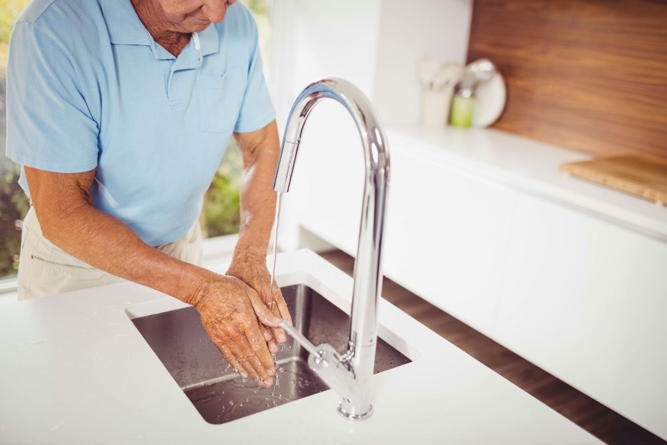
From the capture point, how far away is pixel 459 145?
8.25 ft

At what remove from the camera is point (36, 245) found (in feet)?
4.70

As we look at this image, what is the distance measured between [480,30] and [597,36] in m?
0.62

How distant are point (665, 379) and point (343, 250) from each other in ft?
5.33

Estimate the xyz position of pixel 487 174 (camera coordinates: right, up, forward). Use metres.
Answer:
(0.55, 0.17, 2.26)

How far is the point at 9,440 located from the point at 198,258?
935mm

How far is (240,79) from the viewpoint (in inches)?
58.5

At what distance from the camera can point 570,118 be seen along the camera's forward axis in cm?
262

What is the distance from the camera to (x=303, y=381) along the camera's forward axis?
1.29 m

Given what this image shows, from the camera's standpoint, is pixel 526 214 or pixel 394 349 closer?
pixel 394 349

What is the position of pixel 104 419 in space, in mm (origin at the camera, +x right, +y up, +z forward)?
(-312, -268, 865)

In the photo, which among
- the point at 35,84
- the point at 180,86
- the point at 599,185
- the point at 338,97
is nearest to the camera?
the point at 338,97

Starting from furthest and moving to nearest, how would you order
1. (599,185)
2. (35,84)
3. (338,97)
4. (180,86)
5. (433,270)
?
(433,270) → (599,185) → (180,86) → (35,84) → (338,97)

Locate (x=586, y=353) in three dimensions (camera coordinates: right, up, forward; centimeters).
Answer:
(80, -42, 202)

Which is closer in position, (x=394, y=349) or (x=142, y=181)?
(x=394, y=349)

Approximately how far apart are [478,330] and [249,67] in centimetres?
140

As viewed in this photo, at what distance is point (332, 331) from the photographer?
1328 mm

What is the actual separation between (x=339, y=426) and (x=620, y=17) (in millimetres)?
2112

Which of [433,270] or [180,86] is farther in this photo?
[433,270]

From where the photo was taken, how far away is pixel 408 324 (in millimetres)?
1190

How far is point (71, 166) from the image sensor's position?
1170 mm

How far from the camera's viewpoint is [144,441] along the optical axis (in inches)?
32.6

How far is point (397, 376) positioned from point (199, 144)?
2.32 feet
